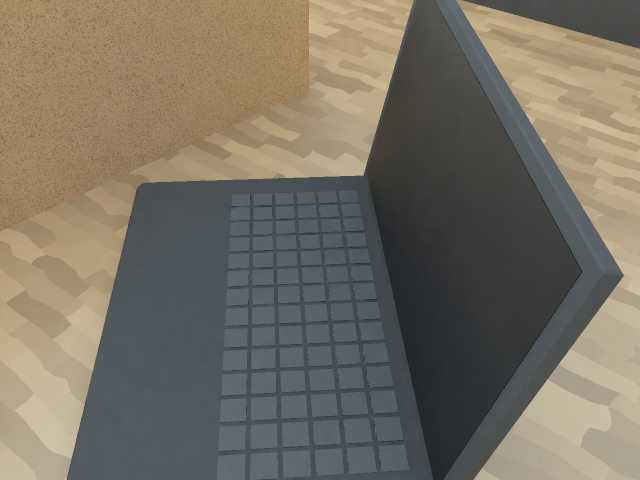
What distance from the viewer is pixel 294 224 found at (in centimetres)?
51.0

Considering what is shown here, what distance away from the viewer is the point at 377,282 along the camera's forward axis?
1.522 feet

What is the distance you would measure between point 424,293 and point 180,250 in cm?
20.8

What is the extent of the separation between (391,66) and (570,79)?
215 millimetres

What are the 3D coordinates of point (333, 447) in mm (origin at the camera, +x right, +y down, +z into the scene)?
(8, 124, 363)

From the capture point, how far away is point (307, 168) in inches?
23.27

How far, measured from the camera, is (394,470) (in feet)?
1.16

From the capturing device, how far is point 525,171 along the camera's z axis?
0.27 metres

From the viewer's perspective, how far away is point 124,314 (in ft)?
1.43

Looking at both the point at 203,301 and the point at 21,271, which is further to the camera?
the point at 21,271

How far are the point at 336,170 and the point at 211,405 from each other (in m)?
0.28

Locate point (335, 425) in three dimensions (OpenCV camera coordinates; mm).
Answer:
(10, 114, 373)

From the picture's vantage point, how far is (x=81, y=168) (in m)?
0.54

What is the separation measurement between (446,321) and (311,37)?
1.867 ft

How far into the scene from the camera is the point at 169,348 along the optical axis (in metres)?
0.42

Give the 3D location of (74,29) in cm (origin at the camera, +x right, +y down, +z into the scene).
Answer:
(-19.2, -16.5, 47.5)

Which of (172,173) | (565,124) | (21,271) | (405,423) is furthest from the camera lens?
(565,124)

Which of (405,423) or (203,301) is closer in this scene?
(405,423)

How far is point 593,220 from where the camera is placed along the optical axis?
54.0cm

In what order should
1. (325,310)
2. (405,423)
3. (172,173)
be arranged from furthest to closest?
1. (172,173)
2. (325,310)
3. (405,423)

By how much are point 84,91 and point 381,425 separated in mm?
360

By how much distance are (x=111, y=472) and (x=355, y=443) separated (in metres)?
0.14
